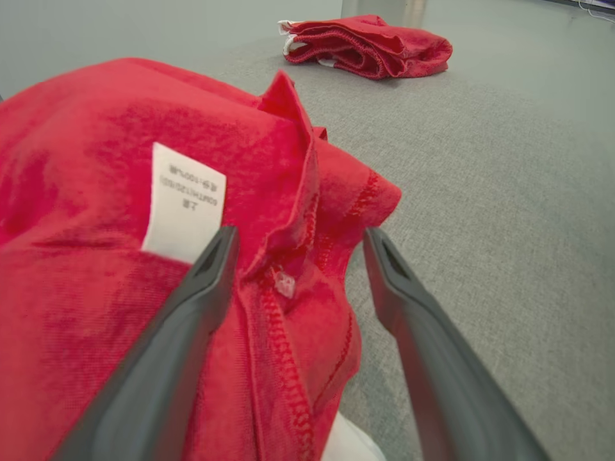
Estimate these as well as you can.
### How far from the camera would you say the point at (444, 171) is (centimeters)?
23.1 cm.

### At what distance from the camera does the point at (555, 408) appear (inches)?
5.4 in.

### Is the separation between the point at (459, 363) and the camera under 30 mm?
Nope.

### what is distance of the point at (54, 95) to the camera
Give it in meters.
0.107 m.

